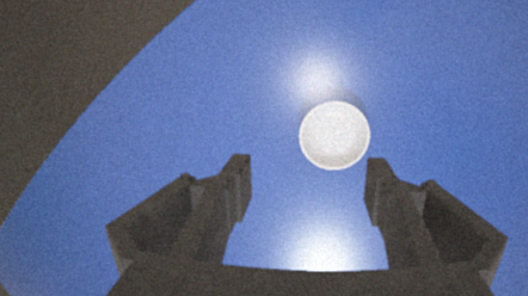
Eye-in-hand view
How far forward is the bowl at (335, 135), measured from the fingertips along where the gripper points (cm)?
approx. 27.8 cm
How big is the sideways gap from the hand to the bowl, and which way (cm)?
right: 3.6 cm
